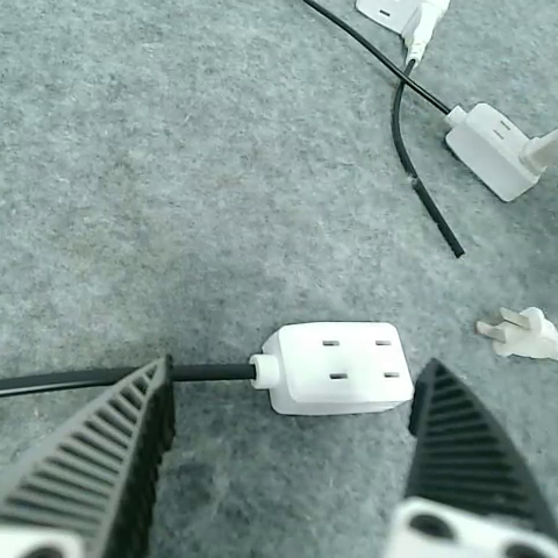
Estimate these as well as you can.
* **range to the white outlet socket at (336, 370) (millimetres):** 178
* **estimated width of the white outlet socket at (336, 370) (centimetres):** 3.2
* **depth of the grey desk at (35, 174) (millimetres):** 199
